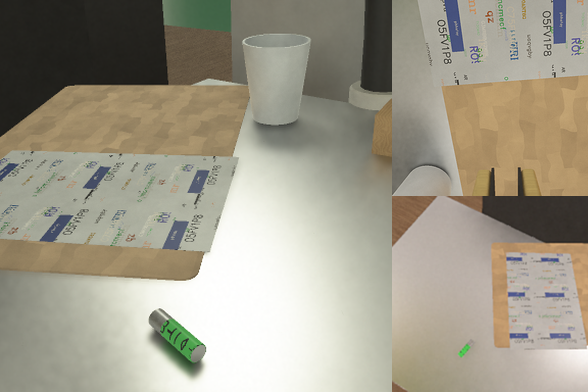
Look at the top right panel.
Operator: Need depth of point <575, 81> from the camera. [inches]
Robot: 12.3
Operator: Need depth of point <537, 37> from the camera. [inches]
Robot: 11.6
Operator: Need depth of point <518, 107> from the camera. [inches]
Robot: 12.9
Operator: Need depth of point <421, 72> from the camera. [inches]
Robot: 12.6
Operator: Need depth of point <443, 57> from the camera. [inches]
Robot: 12.2
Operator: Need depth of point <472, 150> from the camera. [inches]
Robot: 14.0
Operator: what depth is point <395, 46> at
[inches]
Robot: 12.2
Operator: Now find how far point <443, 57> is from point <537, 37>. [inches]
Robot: 4.4
